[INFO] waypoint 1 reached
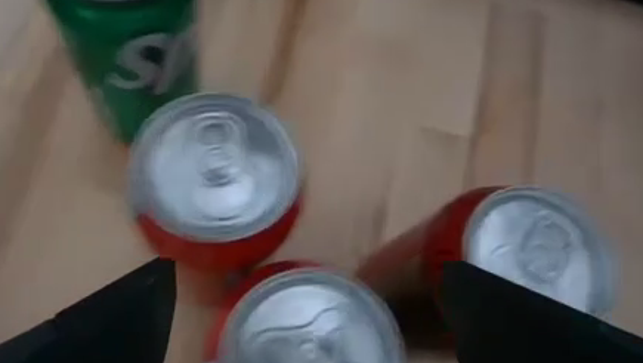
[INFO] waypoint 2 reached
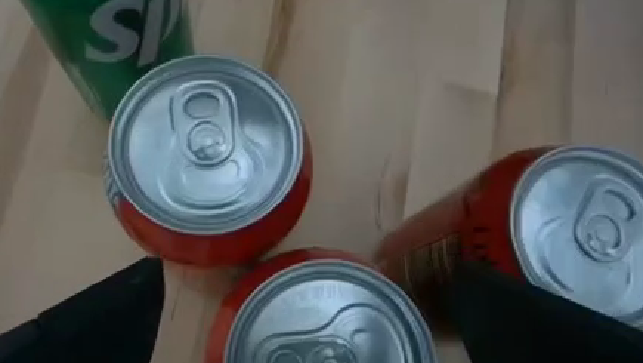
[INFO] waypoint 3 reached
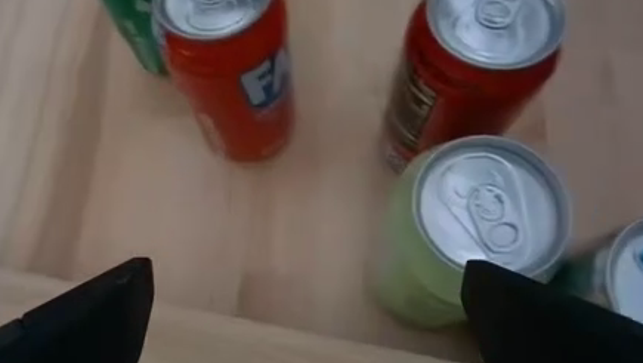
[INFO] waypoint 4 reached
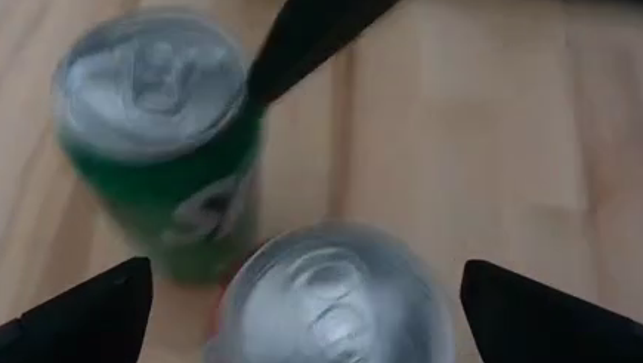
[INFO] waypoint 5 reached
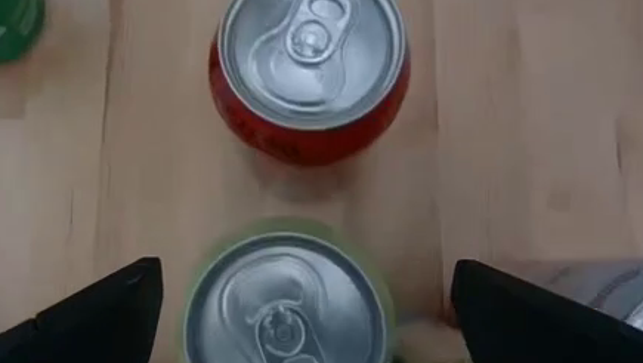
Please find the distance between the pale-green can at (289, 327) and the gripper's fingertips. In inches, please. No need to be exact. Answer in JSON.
{"answer_in": 1}
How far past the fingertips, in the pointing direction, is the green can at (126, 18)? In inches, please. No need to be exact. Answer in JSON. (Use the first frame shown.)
{"answer_in": 4}
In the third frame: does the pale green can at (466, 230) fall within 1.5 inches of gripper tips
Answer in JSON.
{"answer": false}
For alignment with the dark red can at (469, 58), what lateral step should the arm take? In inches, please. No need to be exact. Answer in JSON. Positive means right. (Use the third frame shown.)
{"right_in": 3}
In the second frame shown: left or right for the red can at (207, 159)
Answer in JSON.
{"answer": "left"}
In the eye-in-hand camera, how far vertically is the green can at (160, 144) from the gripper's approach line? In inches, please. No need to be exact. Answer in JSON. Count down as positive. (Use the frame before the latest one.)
{"down_in": -1}
